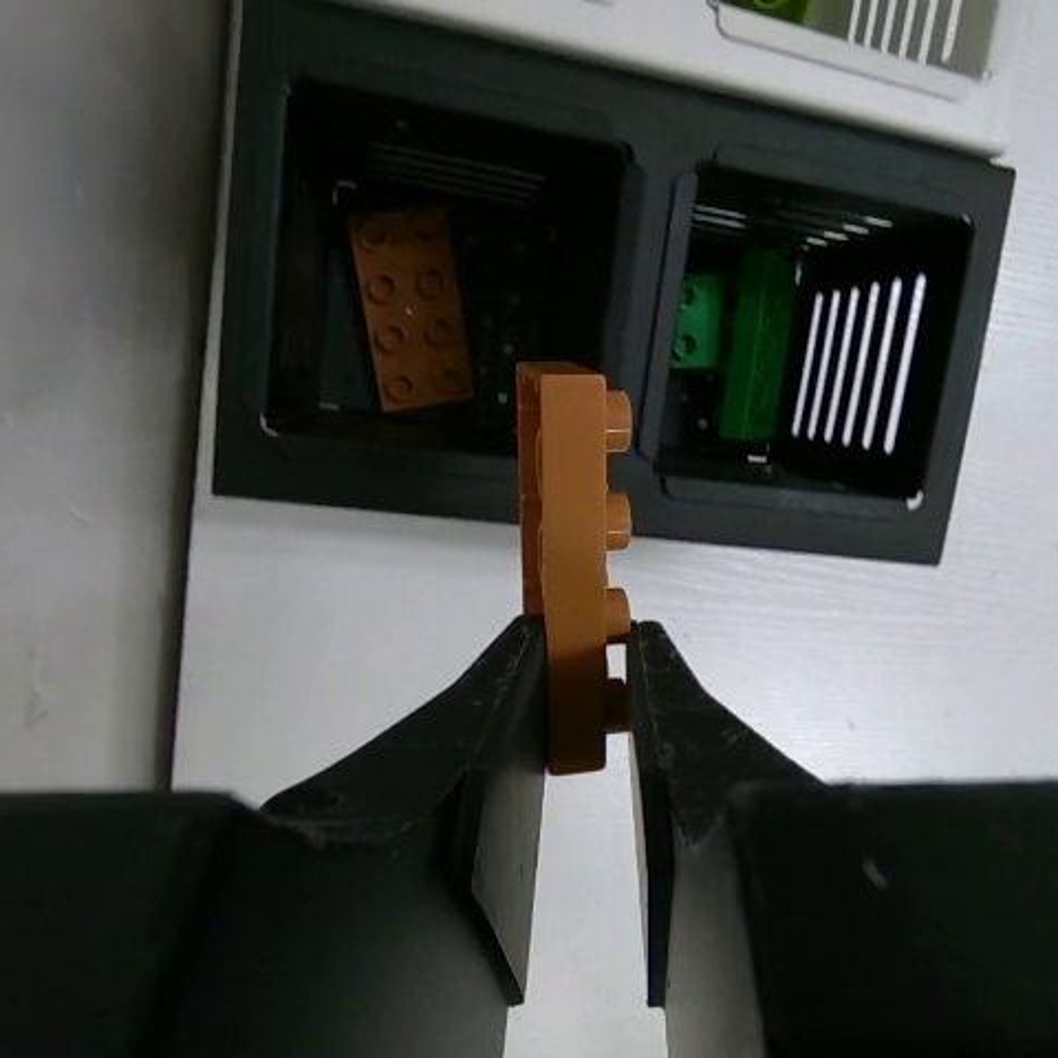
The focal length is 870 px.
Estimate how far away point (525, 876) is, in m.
0.11
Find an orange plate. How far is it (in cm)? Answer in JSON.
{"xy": [569, 552], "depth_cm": 13.1}
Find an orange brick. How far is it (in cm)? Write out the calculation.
Pixel: (411, 309)
Edges: (394, 207), (431, 409)
Size in pixels = sqrt((431 - 394)^2 + (409 - 207)^2) = 205 px
True size: about 6.5 cm
Depth = focal length * true size / size in pixels = 870 * 6.5 / 205 = 27.6 cm
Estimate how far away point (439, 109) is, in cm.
18.9
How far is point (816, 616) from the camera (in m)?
0.38
